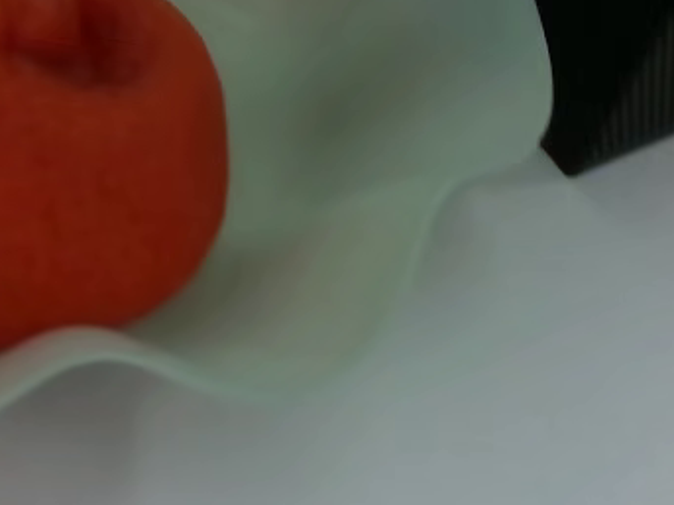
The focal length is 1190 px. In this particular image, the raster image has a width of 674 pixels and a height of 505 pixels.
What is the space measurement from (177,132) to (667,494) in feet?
0.427

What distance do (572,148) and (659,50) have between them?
3.8 cm

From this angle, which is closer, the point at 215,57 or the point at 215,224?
the point at 215,224

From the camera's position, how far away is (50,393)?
9.67 inches

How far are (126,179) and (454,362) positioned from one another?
96 millimetres

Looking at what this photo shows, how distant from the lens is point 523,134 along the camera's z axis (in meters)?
0.240

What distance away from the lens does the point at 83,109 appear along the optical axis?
204 mm

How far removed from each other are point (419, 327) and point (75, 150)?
0.101 m

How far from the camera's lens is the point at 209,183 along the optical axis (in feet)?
0.744

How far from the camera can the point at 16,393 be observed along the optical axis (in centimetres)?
18.8

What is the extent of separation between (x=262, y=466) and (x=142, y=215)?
0.065 metres

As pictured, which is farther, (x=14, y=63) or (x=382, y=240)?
(x=382, y=240)

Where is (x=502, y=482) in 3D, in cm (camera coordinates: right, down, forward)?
(3.4, 4.8, 25.4)

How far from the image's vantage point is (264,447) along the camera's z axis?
0.248 m

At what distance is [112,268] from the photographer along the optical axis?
210mm

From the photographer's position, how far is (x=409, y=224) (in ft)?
0.735

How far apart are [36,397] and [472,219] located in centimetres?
11.3

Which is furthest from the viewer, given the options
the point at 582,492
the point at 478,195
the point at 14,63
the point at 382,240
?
the point at 478,195

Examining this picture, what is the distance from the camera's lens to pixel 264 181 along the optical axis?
0.275 meters

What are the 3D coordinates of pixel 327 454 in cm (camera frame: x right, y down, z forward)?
(-0.2, 4.2, 25.0)

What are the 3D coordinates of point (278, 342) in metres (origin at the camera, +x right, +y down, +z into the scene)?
(-0.010, 0.016, 0.211)

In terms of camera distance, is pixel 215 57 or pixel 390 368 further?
pixel 215 57

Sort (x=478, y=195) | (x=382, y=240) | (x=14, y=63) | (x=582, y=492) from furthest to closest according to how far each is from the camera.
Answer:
1. (x=478, y=195)
2. (x=582, y=492)
3. (x=382, y=240)
4. (x=14, y=63)
